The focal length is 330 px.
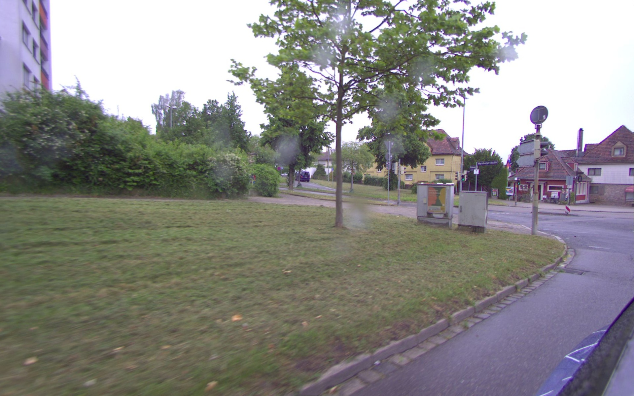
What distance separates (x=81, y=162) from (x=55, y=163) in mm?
772

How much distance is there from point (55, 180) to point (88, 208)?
19.2 feet

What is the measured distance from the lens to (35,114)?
1189 centimetres

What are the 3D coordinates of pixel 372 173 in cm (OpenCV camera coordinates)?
(1224, -410, 6754)

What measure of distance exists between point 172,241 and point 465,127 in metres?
31.7

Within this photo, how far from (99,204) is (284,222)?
497cm

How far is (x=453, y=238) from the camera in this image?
9.00 meters

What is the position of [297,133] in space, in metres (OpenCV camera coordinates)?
(-1.16, -4.46, 25.19)

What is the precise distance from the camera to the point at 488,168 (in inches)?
1776

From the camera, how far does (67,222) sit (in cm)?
603

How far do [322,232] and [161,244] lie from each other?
3.69 meters

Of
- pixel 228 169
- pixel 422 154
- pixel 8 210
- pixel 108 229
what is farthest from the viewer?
pixel 422 154

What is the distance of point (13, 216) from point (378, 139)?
44583mm

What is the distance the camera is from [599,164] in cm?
4843

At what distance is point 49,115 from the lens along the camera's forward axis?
11.9 meters

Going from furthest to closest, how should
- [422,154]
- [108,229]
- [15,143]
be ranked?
1. [422,154]
2. [15,143]
3. [108,229]

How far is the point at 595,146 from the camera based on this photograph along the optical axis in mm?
49899

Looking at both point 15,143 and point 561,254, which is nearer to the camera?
point 561,254

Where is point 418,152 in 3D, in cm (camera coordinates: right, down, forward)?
(1444, -551, 4491)

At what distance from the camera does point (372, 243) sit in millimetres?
7169

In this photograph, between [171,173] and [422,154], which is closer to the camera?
[171,173]

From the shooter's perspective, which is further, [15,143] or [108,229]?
[15,143]

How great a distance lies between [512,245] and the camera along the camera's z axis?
8.25 metres
